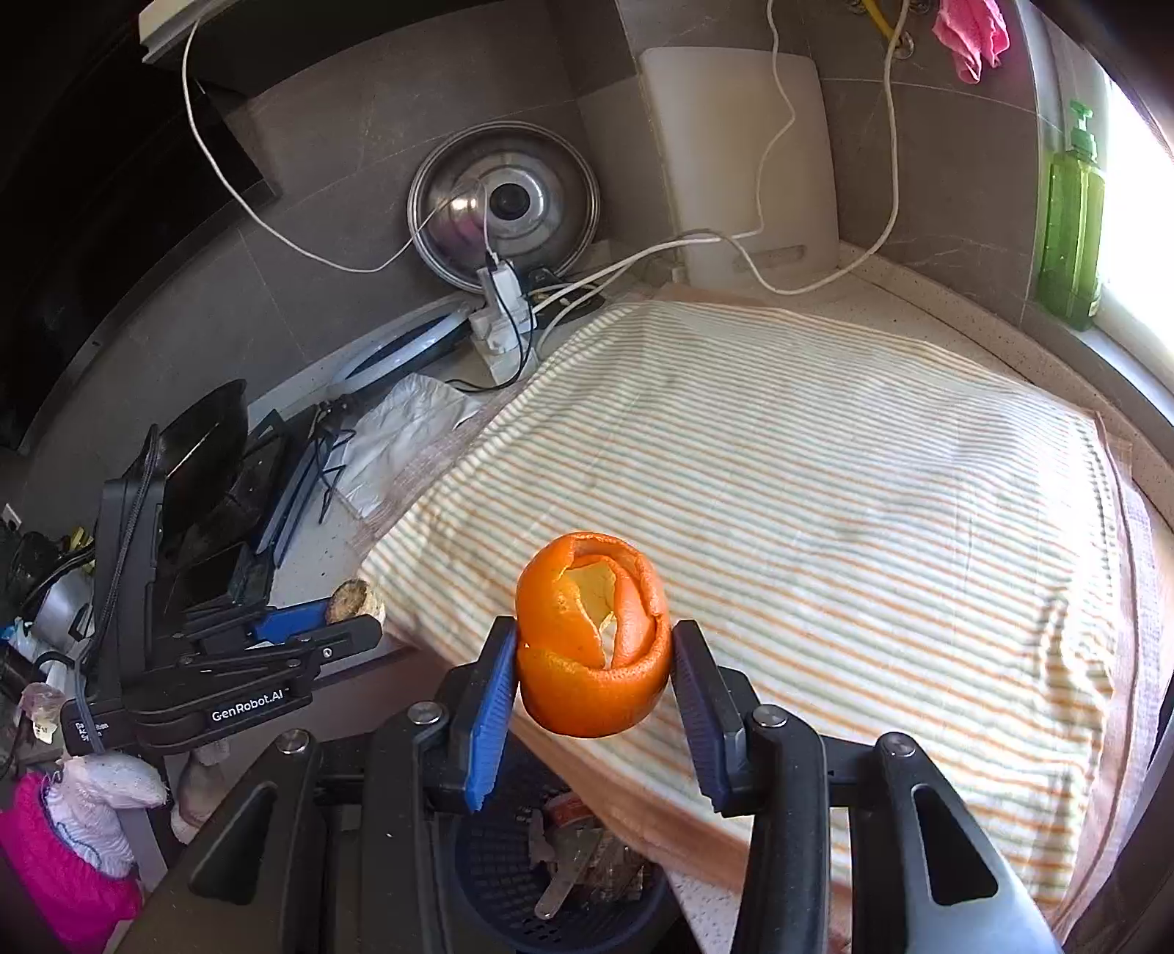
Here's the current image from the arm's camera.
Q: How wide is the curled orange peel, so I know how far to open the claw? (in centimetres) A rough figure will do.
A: Approximately 4 centimetres.
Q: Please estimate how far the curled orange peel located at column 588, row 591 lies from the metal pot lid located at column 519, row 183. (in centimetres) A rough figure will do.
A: Approximately 68 centimetres.
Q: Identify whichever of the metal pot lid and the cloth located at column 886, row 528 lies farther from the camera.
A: The metal pot lid.
